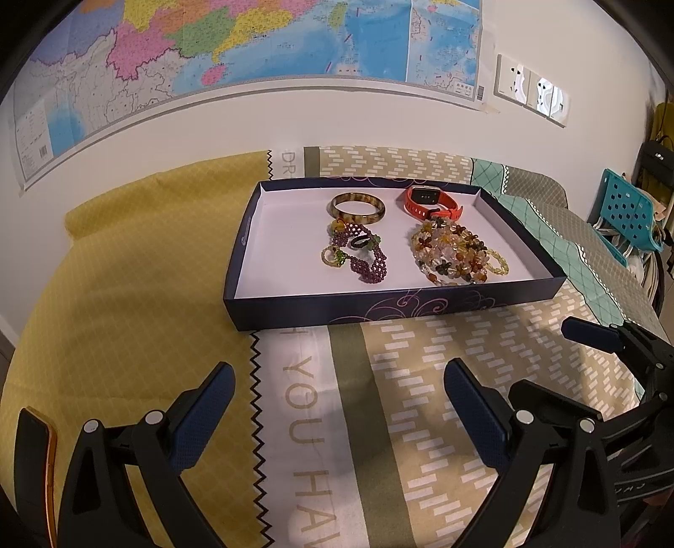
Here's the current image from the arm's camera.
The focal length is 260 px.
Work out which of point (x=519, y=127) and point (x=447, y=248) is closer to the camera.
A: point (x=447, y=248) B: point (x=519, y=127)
A
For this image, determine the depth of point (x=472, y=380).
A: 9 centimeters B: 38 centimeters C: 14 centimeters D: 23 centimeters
A
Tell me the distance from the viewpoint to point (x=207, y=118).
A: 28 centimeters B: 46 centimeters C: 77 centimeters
A
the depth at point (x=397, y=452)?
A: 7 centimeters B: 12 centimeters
B
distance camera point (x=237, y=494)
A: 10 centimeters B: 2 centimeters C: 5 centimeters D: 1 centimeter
A
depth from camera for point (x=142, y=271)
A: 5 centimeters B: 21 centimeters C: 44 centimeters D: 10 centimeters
B
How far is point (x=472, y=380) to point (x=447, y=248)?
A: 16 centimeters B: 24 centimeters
A
